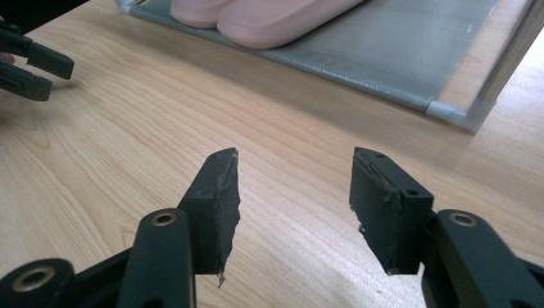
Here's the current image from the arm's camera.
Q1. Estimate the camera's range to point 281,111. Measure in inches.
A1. 9.4 inches.

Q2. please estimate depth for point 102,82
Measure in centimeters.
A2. 31.5 centimeters.

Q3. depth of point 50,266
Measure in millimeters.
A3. 55 millimeters.

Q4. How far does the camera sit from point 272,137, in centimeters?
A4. 22.3 centimeters.

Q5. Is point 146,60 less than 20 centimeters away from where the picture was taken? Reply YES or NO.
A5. NO.

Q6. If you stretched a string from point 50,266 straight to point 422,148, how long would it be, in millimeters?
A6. 206 millimeters.

